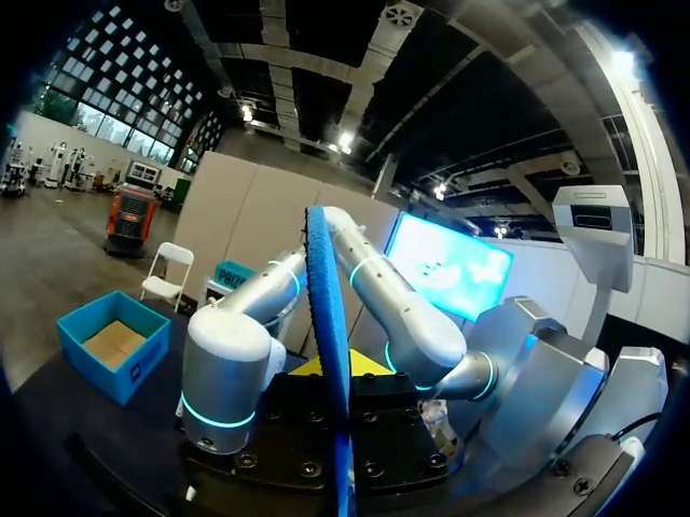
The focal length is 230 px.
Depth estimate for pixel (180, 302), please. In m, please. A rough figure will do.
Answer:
2.04 m
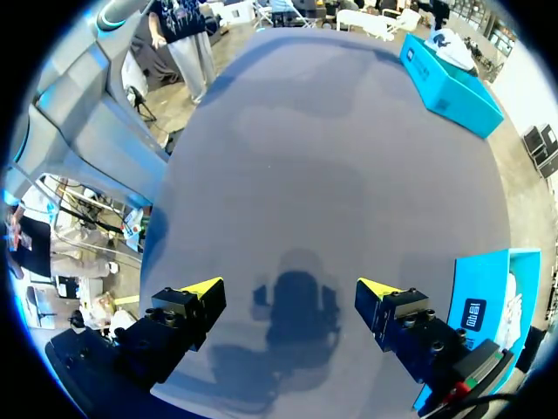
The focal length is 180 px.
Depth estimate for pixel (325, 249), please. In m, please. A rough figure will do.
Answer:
0.28 m
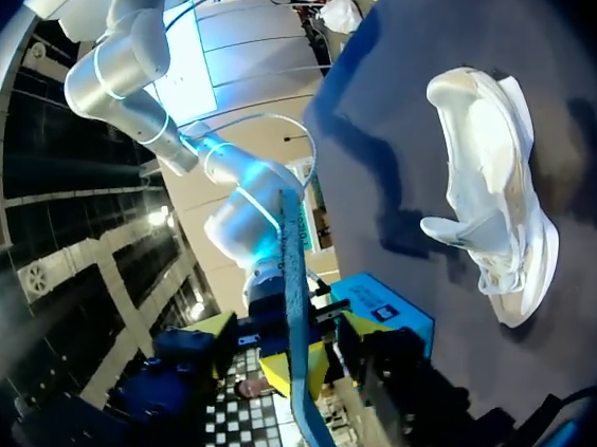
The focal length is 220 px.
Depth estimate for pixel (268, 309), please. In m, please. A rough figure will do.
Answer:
0.21 m
